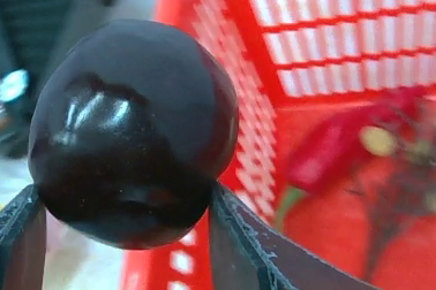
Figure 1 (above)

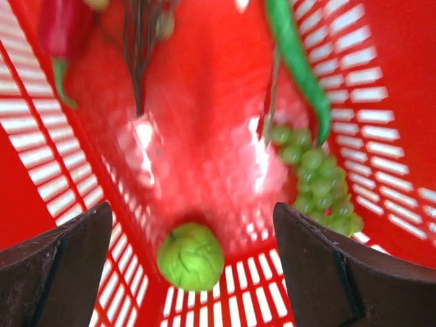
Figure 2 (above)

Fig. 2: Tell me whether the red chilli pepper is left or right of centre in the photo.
Left.
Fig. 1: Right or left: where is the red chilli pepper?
Right.
